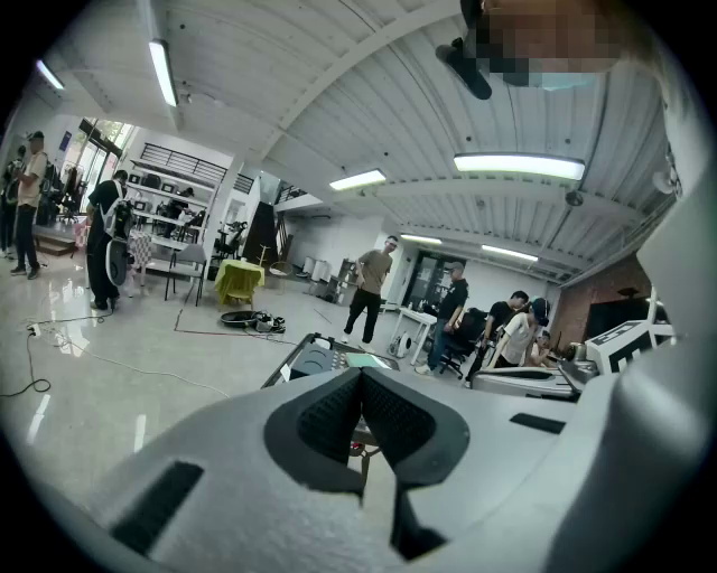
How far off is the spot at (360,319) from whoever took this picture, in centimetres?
405.8 centimetres
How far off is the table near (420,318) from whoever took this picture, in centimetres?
248.6 centimetres
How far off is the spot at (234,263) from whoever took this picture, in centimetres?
197.4 centimetres
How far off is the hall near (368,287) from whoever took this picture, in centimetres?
244.1 centimetres
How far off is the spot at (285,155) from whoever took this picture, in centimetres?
277.1 centimetres
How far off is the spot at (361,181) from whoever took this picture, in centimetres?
239.1 centimetres
